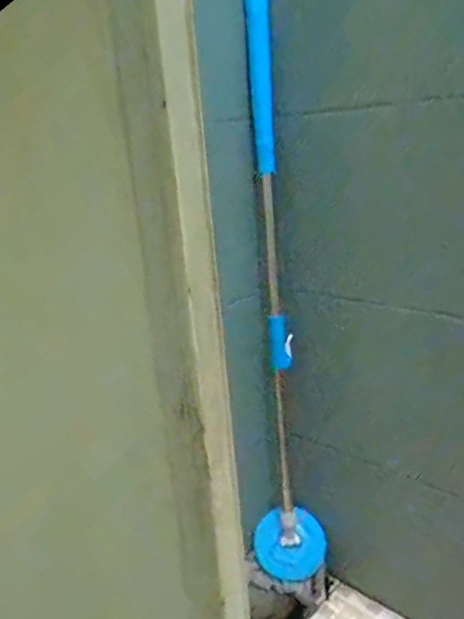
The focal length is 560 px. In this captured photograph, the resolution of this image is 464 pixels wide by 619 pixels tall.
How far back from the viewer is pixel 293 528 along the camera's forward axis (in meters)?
1.102

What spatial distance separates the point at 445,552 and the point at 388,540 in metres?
0.105

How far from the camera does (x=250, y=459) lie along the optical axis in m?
1.098

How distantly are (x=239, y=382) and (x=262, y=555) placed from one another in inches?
13.67

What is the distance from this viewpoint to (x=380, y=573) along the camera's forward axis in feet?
3.609

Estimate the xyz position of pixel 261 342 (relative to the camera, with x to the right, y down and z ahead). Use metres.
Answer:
(0.055, 0.062, 1.040)

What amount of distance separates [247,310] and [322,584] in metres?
0.574

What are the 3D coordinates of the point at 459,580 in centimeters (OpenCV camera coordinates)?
(42.1, 50.0, 103.0)

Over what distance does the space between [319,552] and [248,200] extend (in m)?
0.698

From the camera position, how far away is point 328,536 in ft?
3.732

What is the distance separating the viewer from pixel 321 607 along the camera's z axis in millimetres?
1092

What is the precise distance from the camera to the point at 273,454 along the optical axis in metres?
1.094

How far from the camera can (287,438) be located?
3.598ft

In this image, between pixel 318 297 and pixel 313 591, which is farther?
pixel 313 591

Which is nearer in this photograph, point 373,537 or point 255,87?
point 255,87

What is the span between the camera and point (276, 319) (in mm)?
1008

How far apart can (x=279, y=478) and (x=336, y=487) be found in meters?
0.113

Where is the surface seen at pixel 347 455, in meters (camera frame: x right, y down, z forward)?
(0.218, 0.275, 1.054)

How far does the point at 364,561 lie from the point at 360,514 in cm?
10.7

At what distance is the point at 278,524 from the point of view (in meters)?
1.103
